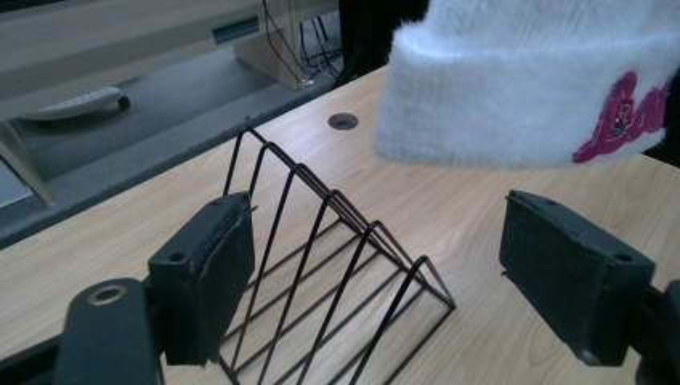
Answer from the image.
which is nearer, the rack @ (337,263) or the surface at (385,135)
the surface at (385,135)

which is nearer, the surface at (95,235) or the surface at (550,23)
the surface at (550,23)

which is nearer, the surface at (640,201) or the surface at (501,29)
the surface at (501,29)

which is nearer, the surface at (169,153) or the surface at (497,178)
the surface at (497,178)

From the surface at (385,135), how far is the rack @ (337,263) in inches?
approx. 8.2 inches

Quick check: how far is the surface at (550,23) from the surface at (95,235) in inches?
approx. 18.5 inches

